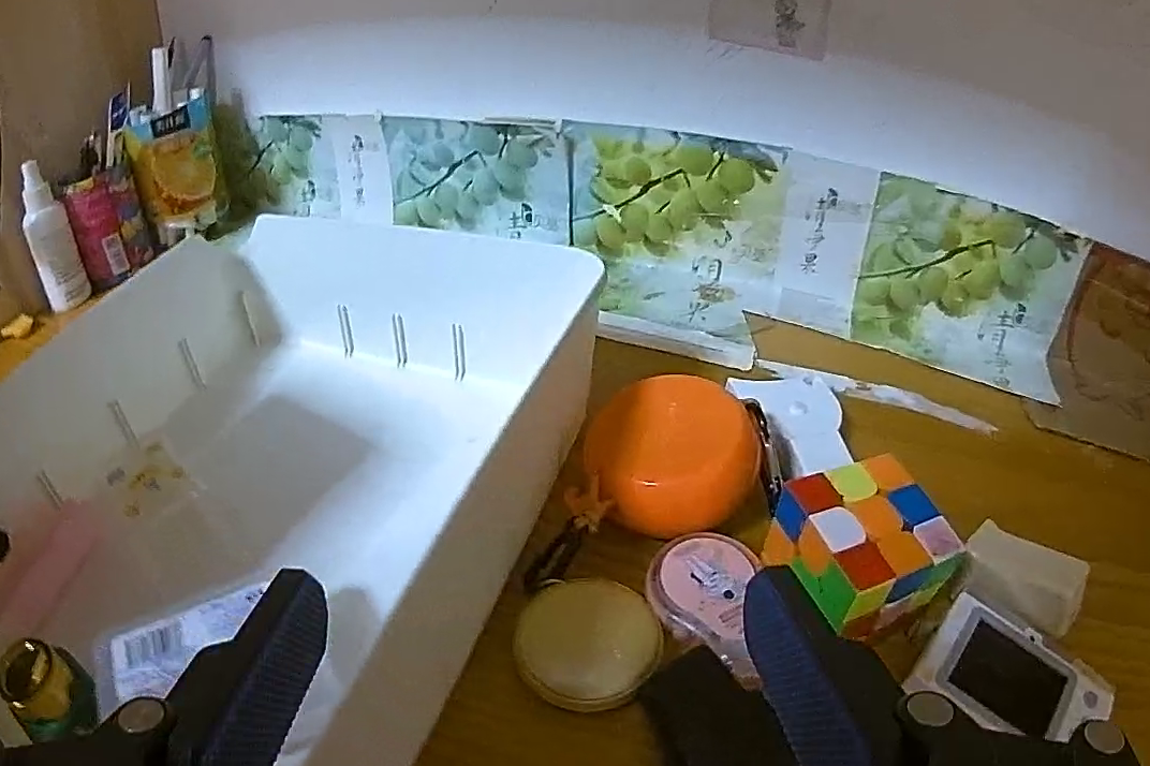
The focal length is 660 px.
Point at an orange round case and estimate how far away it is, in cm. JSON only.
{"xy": [668, 458], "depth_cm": 26.8}
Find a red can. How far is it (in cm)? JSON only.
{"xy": [105, 233], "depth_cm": 48.1}
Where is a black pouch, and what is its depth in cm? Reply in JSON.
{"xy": [727, 726], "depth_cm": 19.4}
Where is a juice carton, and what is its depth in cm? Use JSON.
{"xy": [180, 168], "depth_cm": 50.4}
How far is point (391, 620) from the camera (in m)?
0.158
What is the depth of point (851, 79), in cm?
34.3
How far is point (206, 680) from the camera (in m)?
0.075
